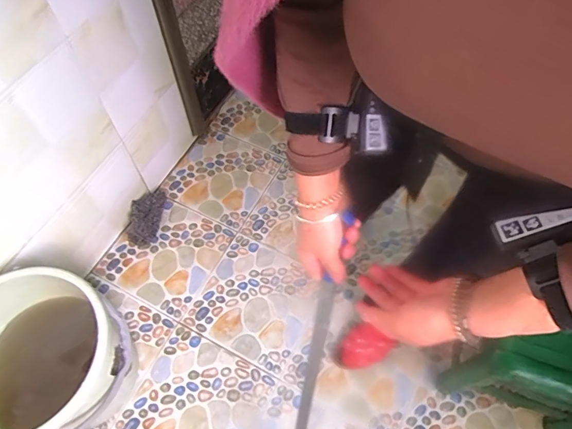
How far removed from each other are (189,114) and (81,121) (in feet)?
1.420

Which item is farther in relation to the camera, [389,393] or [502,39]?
[389,393]

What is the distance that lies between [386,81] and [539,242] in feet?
0.700

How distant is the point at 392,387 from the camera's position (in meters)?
1.039

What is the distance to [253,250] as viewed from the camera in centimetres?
118.9

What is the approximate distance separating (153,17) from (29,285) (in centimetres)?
68.5

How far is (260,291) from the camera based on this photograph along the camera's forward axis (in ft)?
3.697

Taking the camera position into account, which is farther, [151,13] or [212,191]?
[212,191]

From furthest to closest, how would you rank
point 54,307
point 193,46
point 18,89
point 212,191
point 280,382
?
point 193,46, point 212,191, point 280,382, point 54,307, point 18,89

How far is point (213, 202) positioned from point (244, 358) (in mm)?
479

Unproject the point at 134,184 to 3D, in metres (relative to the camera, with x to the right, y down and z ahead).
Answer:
(-0.438, -0.086, 1.178)

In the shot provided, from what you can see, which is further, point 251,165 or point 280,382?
point 251,165

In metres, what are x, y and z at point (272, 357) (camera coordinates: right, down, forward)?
(-0.035, 0.366, 1.044)

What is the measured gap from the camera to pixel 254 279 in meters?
1.145

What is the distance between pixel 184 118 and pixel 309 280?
64.0cm

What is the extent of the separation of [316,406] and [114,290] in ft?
2.036

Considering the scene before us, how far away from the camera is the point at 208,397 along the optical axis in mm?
998

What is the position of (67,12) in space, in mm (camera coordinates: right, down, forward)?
(-405, -376, 754)

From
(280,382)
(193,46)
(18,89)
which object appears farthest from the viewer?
(193,46)

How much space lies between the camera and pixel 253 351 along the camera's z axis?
1051mm

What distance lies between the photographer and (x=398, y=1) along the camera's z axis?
20.5 centimetres

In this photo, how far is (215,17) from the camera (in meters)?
1.724

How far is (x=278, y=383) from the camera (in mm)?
1014
